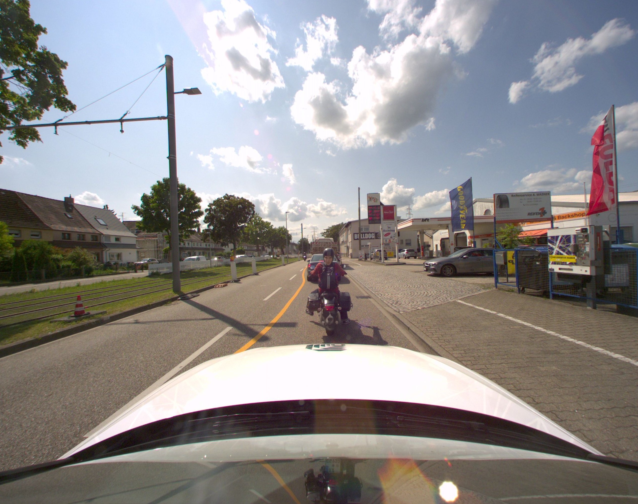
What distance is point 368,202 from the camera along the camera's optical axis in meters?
25.3

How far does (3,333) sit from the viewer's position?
5353 mm

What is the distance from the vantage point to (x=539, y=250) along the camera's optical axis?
651 centimetres

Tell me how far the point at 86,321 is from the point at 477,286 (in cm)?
1179

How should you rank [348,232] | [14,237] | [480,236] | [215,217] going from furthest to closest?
1. [348,232]
2. [215,217]
3. [480,236]
4. [14,237]

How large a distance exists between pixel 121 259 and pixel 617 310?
52373 millimetres

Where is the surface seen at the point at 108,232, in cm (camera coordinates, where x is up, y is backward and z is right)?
(296, -3858, -3313)

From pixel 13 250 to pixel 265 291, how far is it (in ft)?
95.6

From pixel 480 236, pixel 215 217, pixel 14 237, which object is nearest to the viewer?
pixel 14 237

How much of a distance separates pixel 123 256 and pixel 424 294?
4872 centimetres

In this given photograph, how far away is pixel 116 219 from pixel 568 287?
56.9 meters

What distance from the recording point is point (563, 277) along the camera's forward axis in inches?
219

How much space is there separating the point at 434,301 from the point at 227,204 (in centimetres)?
3941

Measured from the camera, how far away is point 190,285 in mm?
13702

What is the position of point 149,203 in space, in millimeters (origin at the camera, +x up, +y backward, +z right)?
(4623, -23759, -16420)

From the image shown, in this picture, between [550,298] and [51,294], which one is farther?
[51,294]

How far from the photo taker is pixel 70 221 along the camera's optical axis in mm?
34263

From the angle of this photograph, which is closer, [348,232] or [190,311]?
[190,311]

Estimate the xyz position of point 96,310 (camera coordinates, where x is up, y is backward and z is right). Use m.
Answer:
(-1.68, -7.12, -6.45)

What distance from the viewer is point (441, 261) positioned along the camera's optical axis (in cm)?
1215

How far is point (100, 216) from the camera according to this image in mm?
40574

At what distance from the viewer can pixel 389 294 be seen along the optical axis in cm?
828
